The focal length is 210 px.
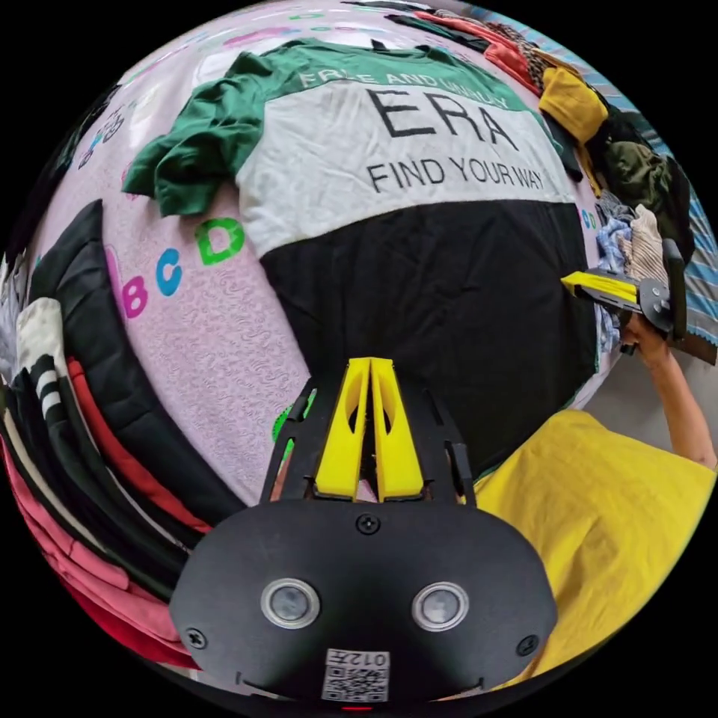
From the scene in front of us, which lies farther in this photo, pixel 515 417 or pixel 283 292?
pixel 515 417

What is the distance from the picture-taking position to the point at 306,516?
4.7cm

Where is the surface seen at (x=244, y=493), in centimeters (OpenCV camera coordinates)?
(-15.2, 16.4, 21.1)

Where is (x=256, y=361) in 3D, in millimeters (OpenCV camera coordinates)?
(-92, -3, 166)

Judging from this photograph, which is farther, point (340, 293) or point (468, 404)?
point (468, 404)

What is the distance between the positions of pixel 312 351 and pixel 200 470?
197 millimetres

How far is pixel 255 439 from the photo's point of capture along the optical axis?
0.583ft

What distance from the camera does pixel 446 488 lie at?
5.9 cm

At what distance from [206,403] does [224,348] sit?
64 millimetres

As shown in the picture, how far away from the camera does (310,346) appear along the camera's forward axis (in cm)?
18.0

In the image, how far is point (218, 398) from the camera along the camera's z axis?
165 mm

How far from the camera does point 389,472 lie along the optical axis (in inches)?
2.61

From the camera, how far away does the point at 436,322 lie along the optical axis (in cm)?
19.9

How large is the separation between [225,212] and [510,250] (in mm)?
311

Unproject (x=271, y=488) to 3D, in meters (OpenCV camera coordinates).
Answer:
(-0.031, 0.042, 0.060)

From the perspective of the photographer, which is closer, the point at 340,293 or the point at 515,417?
the point at 340,293

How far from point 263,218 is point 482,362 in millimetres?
271

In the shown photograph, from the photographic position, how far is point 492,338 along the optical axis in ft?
0.726

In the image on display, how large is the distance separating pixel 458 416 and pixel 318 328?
0.191 metres

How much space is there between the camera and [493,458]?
0.276m
